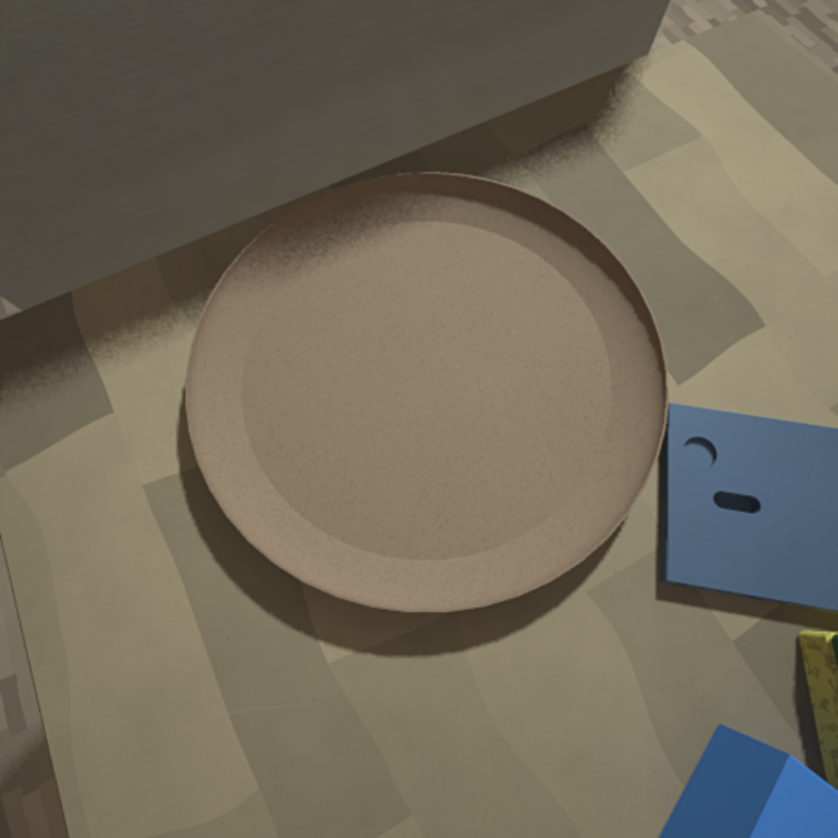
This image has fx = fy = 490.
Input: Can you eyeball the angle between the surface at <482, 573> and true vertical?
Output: Around 64°.
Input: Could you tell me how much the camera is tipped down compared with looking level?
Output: Around 70°.
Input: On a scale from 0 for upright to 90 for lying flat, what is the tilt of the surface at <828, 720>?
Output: Around 0°.
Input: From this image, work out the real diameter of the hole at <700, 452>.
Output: Around 1.6 centimeters.
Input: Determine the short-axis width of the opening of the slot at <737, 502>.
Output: Around 0.8 centimeters.
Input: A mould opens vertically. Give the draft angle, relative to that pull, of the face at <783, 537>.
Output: Around 90°.
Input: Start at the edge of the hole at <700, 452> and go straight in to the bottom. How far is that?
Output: Around 0.3 centimeters.
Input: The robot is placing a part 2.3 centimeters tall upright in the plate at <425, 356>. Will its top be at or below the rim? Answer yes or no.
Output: No.
